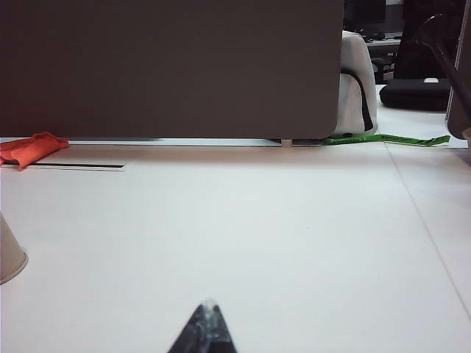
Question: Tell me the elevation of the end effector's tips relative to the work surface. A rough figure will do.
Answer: The tips are 174 millimetres up.

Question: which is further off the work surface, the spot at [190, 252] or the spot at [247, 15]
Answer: It's the spot at [247, 15].

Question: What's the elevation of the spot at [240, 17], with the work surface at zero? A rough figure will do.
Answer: It's 259 millimetres up.

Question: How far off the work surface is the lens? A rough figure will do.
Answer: The camera is at 246 millimetres.

